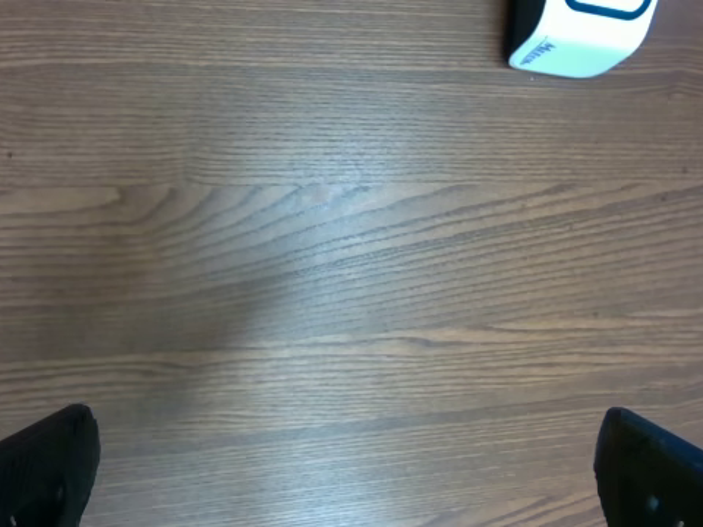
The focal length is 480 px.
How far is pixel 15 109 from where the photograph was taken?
0.318m

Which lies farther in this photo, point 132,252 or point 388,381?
point 388,381

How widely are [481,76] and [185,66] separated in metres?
0.236

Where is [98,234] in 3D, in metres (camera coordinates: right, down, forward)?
(-0.180, -0.020, 0.334)

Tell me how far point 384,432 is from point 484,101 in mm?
288

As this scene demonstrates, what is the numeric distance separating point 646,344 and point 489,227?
0.654 feet

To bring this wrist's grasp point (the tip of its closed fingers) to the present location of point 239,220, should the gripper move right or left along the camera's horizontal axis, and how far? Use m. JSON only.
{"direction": "left", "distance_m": 0.082}

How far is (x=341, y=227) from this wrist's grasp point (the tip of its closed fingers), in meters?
0.288

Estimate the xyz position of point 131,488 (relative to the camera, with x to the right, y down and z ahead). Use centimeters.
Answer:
(-16.5, 16.8, 34.9)

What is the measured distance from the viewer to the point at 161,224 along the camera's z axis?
34.4 cm

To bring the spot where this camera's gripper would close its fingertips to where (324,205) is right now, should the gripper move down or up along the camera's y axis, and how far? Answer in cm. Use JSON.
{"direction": "up", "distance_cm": 7.9}

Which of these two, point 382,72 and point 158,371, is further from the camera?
point 382,72

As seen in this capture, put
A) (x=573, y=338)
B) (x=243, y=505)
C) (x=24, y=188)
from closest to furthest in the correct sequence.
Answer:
1. (x=24, y=188)
2. (x=243, y=505)
3. (x=573, y=338)

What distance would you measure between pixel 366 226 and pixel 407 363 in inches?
4.69

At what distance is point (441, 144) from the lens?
39.2 cm

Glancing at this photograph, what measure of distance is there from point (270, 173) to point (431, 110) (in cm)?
14.2

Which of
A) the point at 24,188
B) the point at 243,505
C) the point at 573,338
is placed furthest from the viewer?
the point at 573,338

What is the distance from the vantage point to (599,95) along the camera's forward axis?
1.395 feet

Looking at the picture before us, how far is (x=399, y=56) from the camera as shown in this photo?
38.0 centimetres

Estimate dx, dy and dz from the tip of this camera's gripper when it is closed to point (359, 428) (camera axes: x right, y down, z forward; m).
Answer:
(0.009, 0.101, 0.294)

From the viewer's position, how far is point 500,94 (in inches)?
15.85

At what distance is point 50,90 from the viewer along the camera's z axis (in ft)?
1.058

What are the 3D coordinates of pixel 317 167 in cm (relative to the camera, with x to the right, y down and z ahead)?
(-2.7, -7.4, 36.9)

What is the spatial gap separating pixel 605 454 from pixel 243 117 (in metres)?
0.329

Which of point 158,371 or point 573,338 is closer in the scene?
point 158,371

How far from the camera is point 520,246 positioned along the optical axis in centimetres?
41.5

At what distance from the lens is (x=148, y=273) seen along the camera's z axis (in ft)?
1.128
